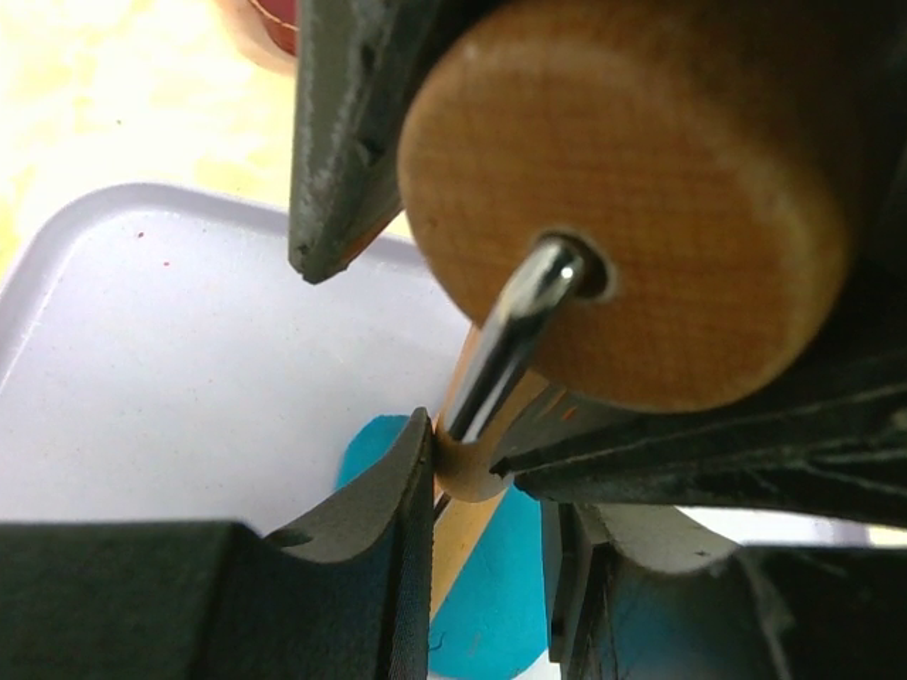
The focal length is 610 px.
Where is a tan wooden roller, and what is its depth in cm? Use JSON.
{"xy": [671, 128], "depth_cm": 3.7}
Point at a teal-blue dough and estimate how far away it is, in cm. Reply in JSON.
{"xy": [491, 619], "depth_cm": 18.9}
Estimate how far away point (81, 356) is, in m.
0.195
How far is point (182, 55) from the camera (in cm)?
25.4
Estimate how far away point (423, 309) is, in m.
0.232
